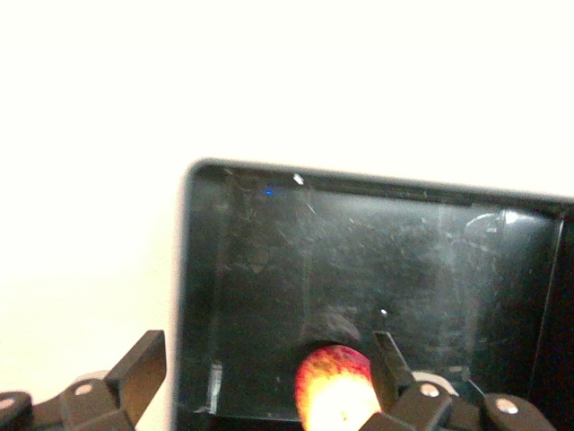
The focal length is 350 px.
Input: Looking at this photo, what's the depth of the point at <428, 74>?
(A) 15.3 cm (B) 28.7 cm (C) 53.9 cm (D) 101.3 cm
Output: B
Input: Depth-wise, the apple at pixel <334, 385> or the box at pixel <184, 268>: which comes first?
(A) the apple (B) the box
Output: B
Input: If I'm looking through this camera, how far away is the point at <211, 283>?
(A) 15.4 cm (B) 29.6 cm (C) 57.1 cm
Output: B
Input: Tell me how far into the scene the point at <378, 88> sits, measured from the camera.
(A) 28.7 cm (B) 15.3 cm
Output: A
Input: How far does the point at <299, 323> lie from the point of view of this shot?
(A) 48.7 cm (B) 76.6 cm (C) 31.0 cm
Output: C
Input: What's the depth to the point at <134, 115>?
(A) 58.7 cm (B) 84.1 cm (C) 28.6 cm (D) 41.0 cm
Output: C
